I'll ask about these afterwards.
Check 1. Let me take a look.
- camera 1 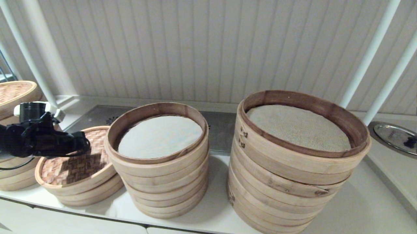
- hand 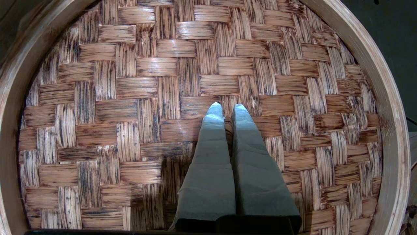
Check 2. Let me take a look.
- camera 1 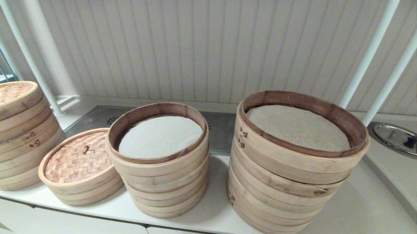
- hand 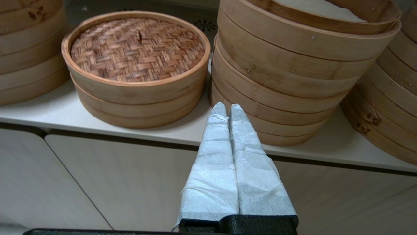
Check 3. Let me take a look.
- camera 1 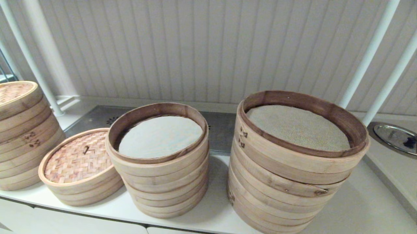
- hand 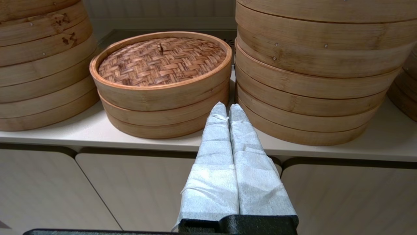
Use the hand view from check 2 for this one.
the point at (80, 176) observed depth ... 21.3 inches
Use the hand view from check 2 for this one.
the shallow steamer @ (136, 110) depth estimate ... 14.2 inches
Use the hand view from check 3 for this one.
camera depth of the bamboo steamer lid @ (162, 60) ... 15.1 inches
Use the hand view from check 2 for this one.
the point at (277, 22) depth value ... 10.0 inches
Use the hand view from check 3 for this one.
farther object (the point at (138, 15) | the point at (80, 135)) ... the point at (138, 15)
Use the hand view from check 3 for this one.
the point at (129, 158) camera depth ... 15.7 inches
